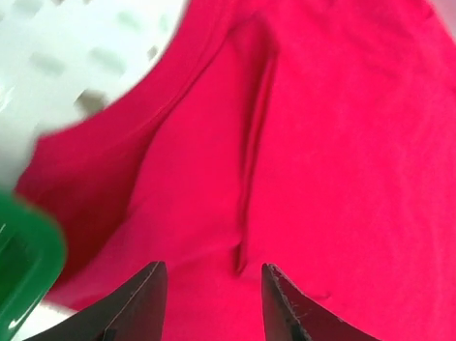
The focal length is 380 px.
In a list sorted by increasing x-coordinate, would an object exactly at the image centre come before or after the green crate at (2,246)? after
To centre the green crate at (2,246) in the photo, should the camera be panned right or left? left
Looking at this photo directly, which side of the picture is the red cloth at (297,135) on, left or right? right
